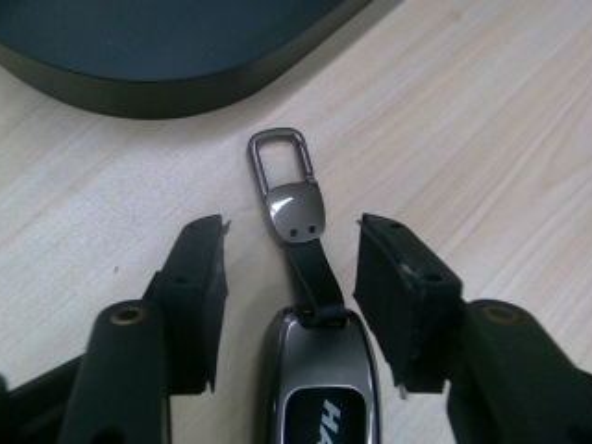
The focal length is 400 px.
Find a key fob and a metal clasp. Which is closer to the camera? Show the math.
Key fob: pixel (317, 407), depth ~ 12.1 cm
Metal clasp: pixel (293, 198), depth ~ 14.1 cm
Compare the depths: 12.1 < 14.1
Answer: key fob
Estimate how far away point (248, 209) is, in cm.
14.6
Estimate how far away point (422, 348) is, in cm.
7.4
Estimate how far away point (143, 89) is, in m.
0.120
